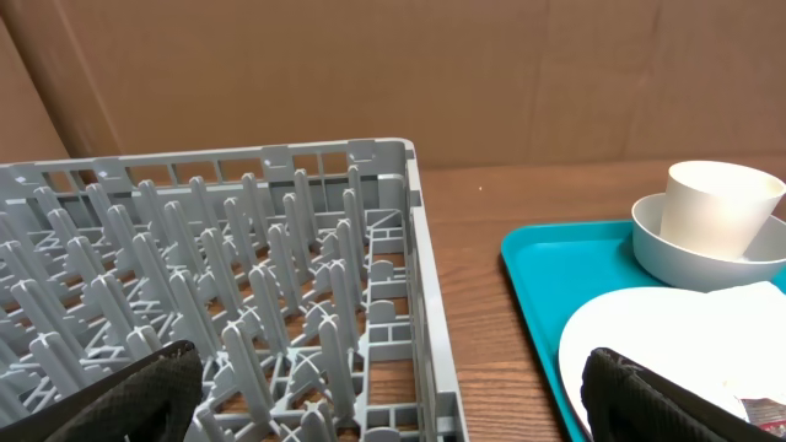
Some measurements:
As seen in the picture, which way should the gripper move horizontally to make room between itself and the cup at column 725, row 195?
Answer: left
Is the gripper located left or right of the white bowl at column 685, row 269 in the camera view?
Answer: left
